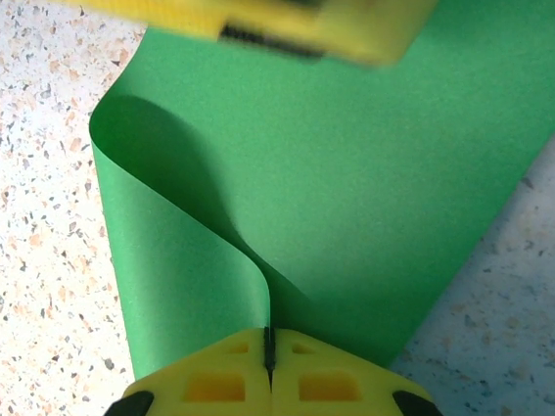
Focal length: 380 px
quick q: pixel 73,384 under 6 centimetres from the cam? No.
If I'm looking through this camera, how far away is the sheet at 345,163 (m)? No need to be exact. 0.09 metres.
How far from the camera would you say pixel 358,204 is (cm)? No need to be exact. 9 centimetres.
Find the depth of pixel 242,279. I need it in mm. 96 millimetres.
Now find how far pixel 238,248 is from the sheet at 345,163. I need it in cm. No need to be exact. 3 centimetres.
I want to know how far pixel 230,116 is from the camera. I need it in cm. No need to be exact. 10 centimetres.
